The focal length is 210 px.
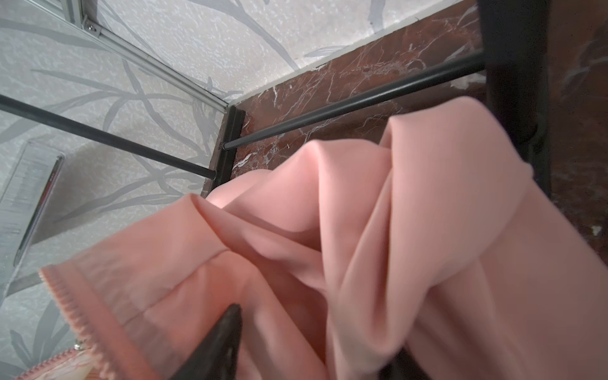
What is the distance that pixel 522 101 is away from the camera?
0.414 feet

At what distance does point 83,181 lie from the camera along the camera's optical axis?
1.889 ft

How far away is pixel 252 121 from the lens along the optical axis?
57.0 centimetres

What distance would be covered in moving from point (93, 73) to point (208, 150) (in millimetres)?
342

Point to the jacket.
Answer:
[361,230]

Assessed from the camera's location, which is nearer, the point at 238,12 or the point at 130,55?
the point at 238,12

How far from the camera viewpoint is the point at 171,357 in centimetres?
7.3

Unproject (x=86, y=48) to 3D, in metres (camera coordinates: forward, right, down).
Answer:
(0.555, -0.548, -0.346)

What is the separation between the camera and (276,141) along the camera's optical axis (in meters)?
0.46

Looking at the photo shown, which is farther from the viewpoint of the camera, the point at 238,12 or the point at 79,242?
the point at 79,242

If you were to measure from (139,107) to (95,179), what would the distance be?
22.6 centimetres

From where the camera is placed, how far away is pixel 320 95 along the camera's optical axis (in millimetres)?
397

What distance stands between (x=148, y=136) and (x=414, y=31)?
72.6cm

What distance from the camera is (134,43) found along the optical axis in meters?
0.58

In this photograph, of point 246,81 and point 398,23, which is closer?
point 398,23

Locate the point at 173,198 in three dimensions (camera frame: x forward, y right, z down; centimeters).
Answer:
(72.3, -41.9, 2.5)

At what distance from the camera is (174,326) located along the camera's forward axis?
0.08 m

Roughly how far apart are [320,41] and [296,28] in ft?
0.17
